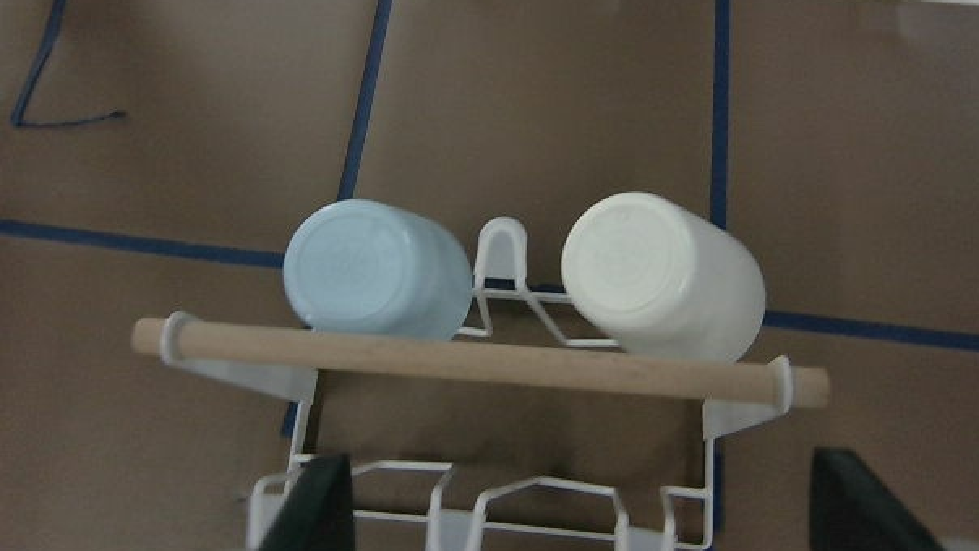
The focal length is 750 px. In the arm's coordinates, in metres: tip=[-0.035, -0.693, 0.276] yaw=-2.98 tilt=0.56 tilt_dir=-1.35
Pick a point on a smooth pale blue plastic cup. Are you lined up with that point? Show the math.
Smooth pale blue plastic cup: at (373, 269)
Spot straight below the gripper: (570, 524)
Error right in the image ~ -0.076 m
Error up in the image ~ 0.088 m
Image right, in the arm's axes = (cos(yaw), sin(yaw)) = (cos(-2.98), sin(-2.98)) = (-0.987, -0.161)
Image up, in the arm's axes = (-sin(yaw), cos(yaw)) = (0.161, -0.987)
Move = error right * image right + error up * image up = -0.076 * (-0.987, -0.161) + 0.088 * (0.161, -0.987) = (0.089, -0.075) m
New position = tip + move = (-0.035, -0.693) + (0.089, -0.075) = (0.054, -0.768) m
Length of the move = sqrt(0.089**2 + (-0.075)**2) = 0.116 m
Lined up (within 0.02 m)? 0.116 >= 0.02, so no
